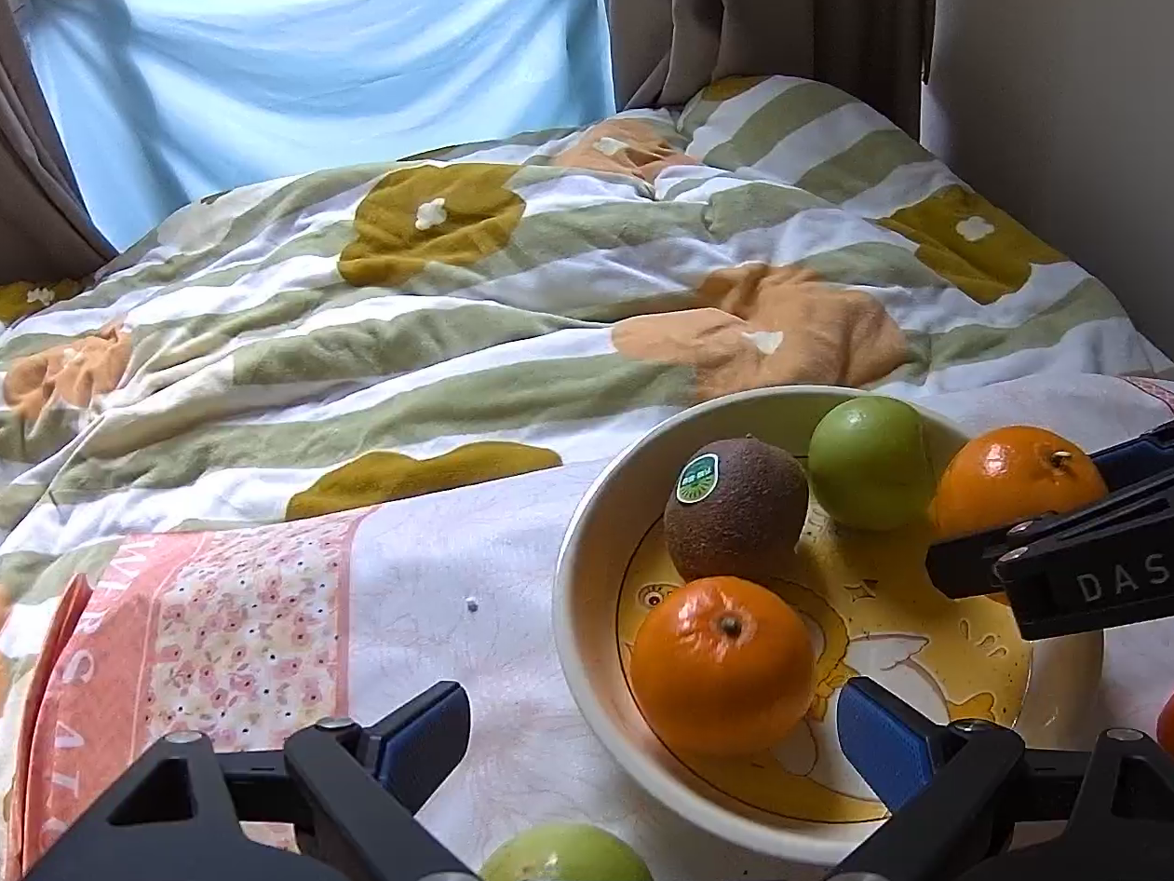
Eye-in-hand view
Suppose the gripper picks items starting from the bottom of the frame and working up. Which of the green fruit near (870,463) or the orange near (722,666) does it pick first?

The orange

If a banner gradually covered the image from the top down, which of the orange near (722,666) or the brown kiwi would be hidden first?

The brown kiwi

